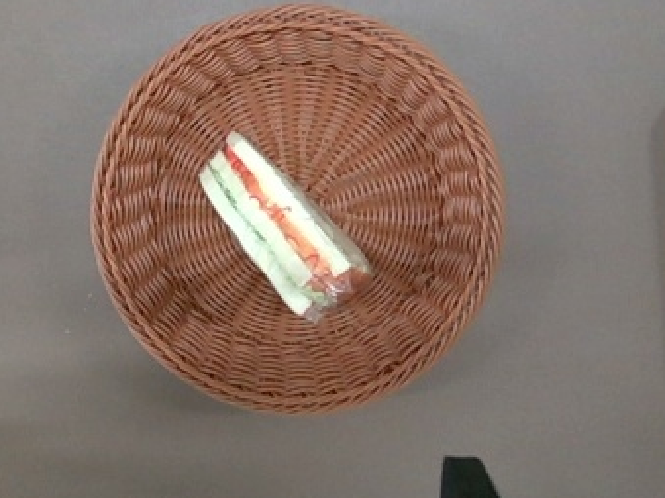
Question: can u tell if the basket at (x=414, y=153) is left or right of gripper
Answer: Right

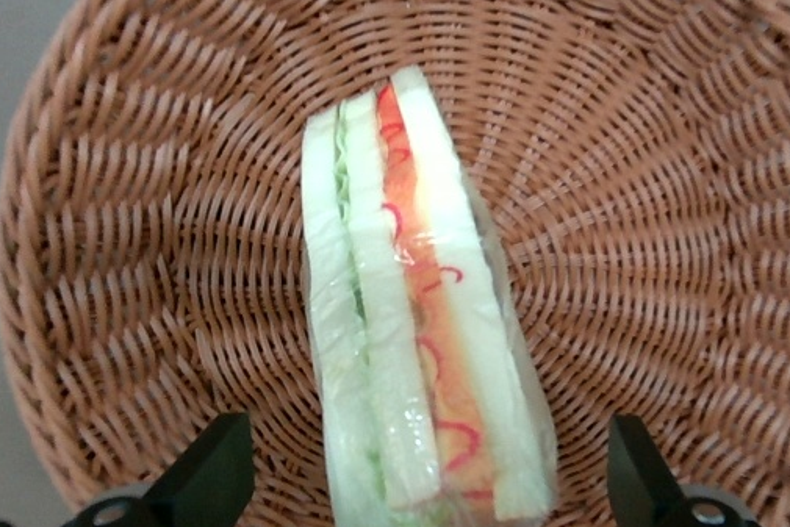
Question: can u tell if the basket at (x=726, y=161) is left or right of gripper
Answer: Right

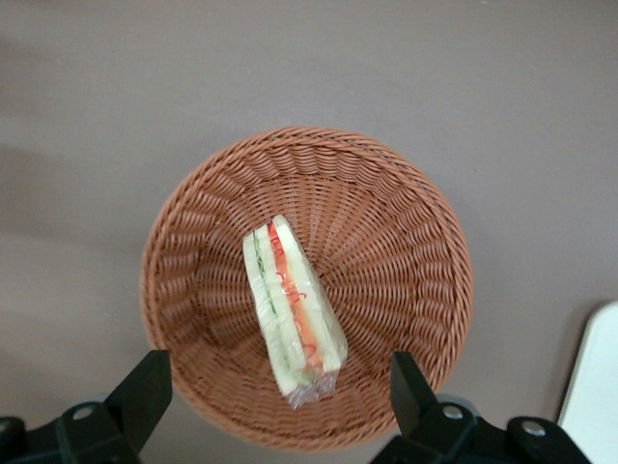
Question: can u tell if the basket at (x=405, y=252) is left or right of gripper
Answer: Right

